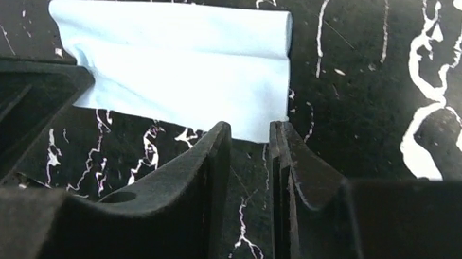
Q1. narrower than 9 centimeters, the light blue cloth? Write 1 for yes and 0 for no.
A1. 1

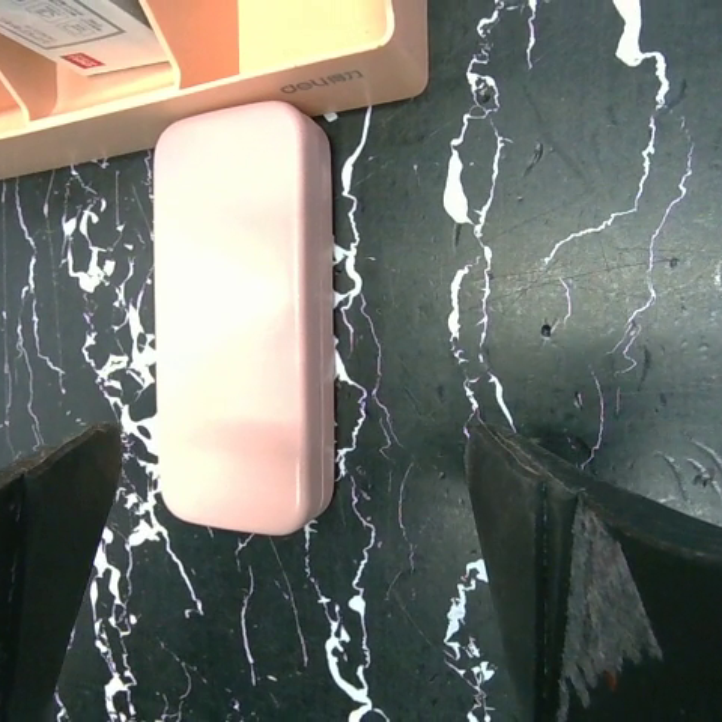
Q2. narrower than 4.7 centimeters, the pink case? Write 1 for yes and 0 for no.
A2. 0

